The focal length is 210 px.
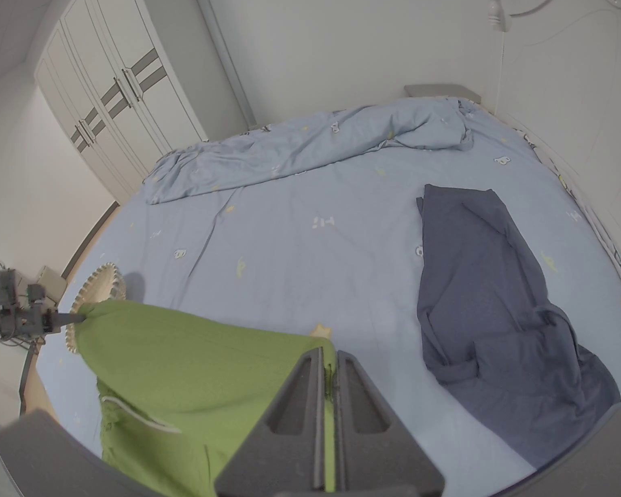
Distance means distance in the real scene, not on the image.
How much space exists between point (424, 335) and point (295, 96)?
1611 millimetres

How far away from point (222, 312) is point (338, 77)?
59.00 inches

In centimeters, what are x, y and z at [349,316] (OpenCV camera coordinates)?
(5.8, 10.4, 30.7)

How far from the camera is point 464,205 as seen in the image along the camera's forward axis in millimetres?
365

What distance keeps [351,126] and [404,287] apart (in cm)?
53.7

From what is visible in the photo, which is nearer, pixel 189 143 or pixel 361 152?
pixel 361 152

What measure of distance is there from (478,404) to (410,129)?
27.22 inches

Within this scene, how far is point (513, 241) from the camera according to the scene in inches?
10.67

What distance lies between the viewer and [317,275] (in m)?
0.371

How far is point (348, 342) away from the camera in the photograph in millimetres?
282

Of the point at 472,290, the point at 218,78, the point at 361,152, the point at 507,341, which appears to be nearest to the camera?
the point at 507,341

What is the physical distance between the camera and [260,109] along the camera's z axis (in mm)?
1403

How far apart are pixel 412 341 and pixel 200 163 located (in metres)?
0.962

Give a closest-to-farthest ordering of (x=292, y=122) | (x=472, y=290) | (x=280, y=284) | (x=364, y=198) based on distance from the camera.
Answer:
1. (x=472, y=290)
2. (x=280, y=284)
3. (x=364, y=198)
4. (x=292, y=122)

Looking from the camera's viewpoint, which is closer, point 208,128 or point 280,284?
point 280,284

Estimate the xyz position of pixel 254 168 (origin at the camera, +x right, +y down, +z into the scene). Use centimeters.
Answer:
(-18.7, -26.5, 66.2)

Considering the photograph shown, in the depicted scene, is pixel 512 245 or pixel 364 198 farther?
pixel 364 198

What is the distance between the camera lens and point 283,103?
4.420 ft

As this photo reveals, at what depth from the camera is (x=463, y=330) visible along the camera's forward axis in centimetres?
23.3

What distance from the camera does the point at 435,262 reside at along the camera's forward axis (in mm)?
313

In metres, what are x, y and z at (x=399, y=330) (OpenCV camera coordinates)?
(0.126, 0.117, 0.272)

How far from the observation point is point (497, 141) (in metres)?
0.477

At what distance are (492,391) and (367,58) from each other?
1.608 metres
